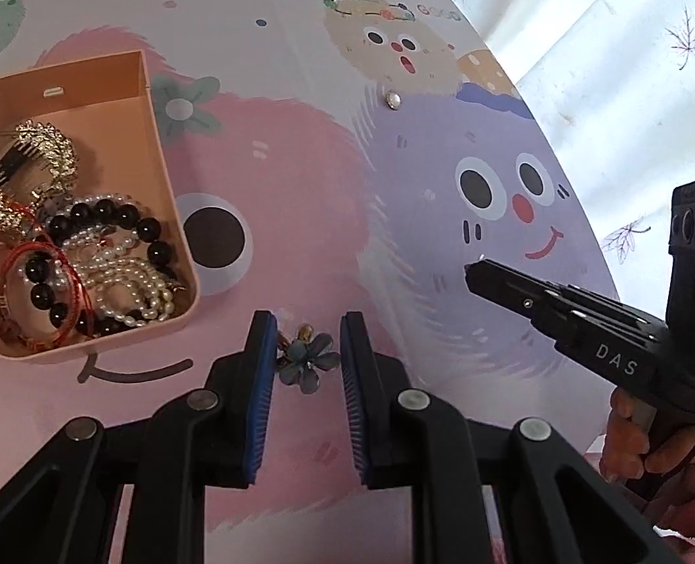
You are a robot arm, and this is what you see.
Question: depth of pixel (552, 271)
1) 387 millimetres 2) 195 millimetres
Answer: 1)

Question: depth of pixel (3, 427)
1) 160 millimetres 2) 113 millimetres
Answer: 1)

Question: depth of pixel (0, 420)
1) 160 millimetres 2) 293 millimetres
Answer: 1)

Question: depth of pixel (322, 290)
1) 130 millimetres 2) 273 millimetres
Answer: 2)

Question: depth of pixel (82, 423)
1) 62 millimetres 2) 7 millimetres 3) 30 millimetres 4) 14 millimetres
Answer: 1)

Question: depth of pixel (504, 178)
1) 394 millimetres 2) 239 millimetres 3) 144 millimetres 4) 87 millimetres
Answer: 1)

